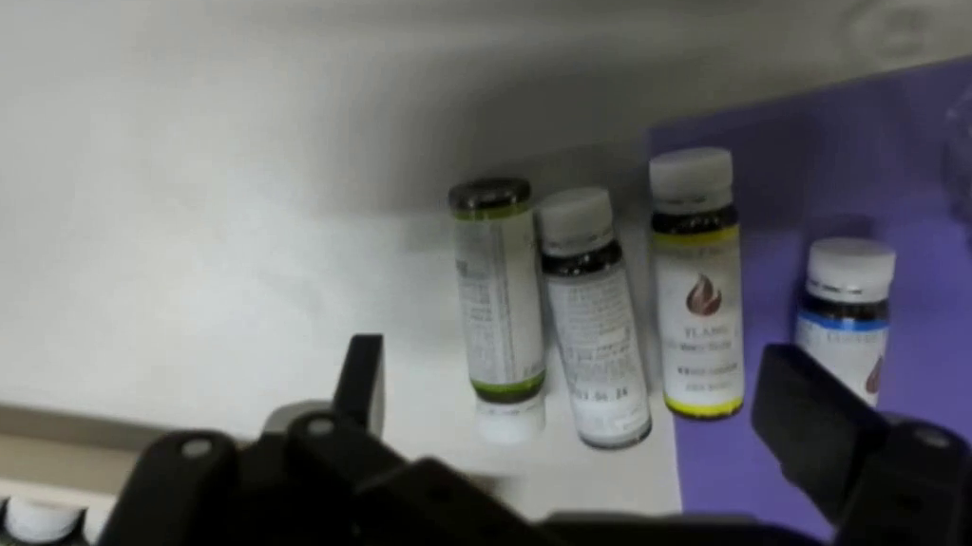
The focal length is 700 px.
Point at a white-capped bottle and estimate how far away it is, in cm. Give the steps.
Location: (695, 221)
Endpoints: (691, 149), (703, 418)
Span in the image = sqrt((703 - 691)^2 + (418 - 149)^2) = 269 px
Real span: about 8.0 cm
Distance from the camera = focal length * real span / span in the image = 700 * 8.0 / 269 = 20.8 cm
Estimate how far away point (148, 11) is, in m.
0.196
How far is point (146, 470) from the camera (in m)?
0.102
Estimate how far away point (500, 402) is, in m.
0.212
